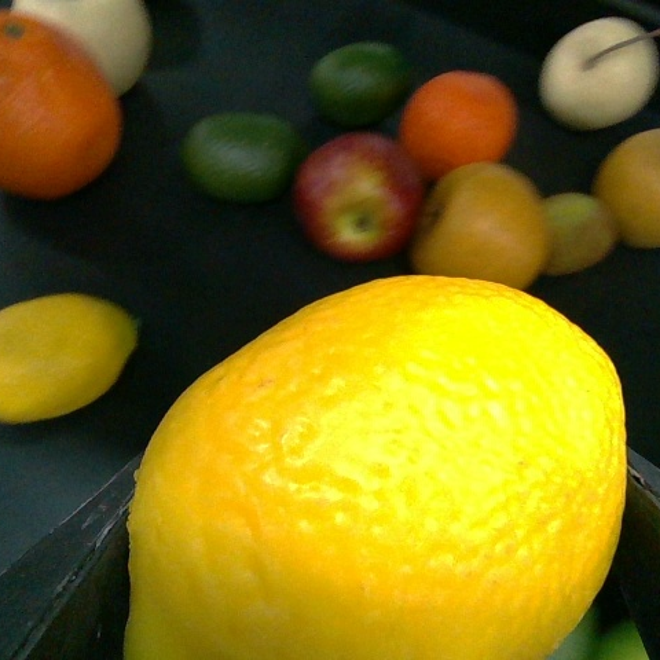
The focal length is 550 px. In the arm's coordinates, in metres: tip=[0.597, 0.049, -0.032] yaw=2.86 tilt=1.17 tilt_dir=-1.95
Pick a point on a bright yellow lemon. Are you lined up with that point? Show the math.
Bright yellow lemon: pixel (389, 469)
Spot straight below the gripper: (376, 459)
Error right in the image ≈ -0.010 m, after correcting for the viewing angle (in raw pixels, the point is right of the landing spot)
Error up in the image ≈ -0.016 m
Image right, in the arm's axes = (cos(yaw), sin(yaw)) = (cos(2.86), sin(2.86)) = (-0.961, 0.278)
Image up, in the arm's axes = (-sin(yaw), cos(yaw)) = (-0.278, -0.961)
Move = error right * image right + error up * image up = -0.010 * (-0.961, 0.278) + (-0.016) * (-0.278, -0.961) = (0.014, 0.013) m
New position = tip + move = (0.597, 0.049) + (0.014, 0.013) = (0.611, 0.062) m
Length of the move = sqrt(0.014^2 + 0.013^2) = 0.019 m
Lined up (within 0.02 m)? 0.019 < 0.02, so yes
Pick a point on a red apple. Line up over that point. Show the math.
Red apple: pixel (360, 197)
Spot straight below the gripper: (376, 459)
Error right in the image ≈ 0.033 m, after correcting for the viewing angle (in raw pixels, the point is left of the landing spot)
Error up in the image ≈ 0.213 m
Image right, in the arm's axes = (cos(yaw), sin(yaw)) = (cos(2.86), sin(2.86)) = (-0.961, 0.278)
Image up, in the arm's axes = (-sin(yaw), cos(yaw)) = (-0.278, -0.961)
Move = error right * image right + error up * image up = 0.033 * (-0.961, 0.278) + 0.213 * (-0.278, -0.961) = (-0.091, -0.196) m
New position = tip + move = (0.597, 0.049) + (-0.091, -0.196) = (0.506, -0.147) m
Length of the move = sqrt((-0.091)^2 + (-0.196)^2) = 0.216 m
Lined up already (within 0.02 m)? 0.216 >= 0.02, so no
